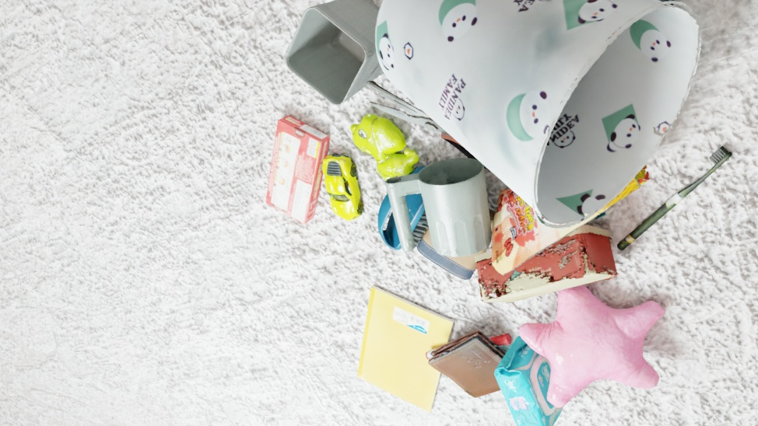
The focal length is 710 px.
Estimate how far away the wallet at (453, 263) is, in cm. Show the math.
Opposite edges: (417, 244), (489, 256)
Actual size parallel to the image plane ≈ 10.0 cm
Size in pixels = √((489 − 417)² + (256 − 244)²) = 73 px
Distance from the camera = focal length × actual size ÷ size in pixels = 710 × 10.0 ÷ 73 = 97.3 cm
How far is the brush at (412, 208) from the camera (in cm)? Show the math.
Opposite edges: (422, 166), (391, 248)
Actual size parallel to the image plane ≈ 12.0 cm
Size in pixels = √((422 − 391)² + (248 − 166)²) = 88 px
Distance from the camera = focal length × actual size ÷ size in pixels = 710 × 12.0 ÷ 88 = 96.8 cm
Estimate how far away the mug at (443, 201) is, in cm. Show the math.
Opposite edges: (391, 207), (488, 207)
Actual size parallel to the image plane ≈ 12.3 cm
Size in pixels = 488 − 391 = 97 px
Distance from the camera = focal length × actual size ÷ size in pixels = 710 × 12.3 ÷ 97 = 90.0 cm
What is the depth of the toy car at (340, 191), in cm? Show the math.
Opposite edges: (336, 154), (348, 220)
Actual size parallel to the image plane ≈ 9.8 cm
Size in pixels = √((348 − 336)² + (220 − 154)²) = 67 px
Distance from the camera = focal length × actual size ÷ size in pixels = 710 × 9.8 ÷ 67 = 103.9 cm
